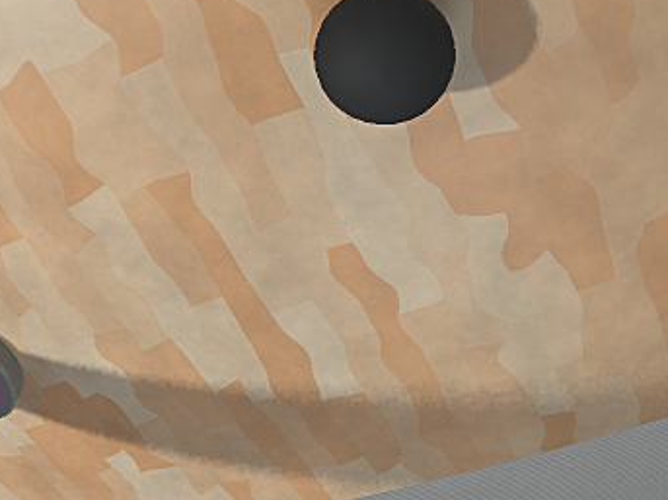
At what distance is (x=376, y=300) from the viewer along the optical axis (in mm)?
475

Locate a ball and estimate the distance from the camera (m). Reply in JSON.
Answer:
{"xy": [384, 55], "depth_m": 0.316}

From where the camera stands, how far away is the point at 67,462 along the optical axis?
604 mm

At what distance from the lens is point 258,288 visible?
47.8 cm

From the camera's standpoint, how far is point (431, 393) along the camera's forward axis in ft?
1.702

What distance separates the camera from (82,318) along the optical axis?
1.662ft

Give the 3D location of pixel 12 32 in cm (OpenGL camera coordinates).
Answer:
(-18.3, 12.2, -39.1)

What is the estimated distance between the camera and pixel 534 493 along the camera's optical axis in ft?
5.007

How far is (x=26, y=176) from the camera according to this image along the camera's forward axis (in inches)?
17.50

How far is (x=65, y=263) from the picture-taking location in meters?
0.481
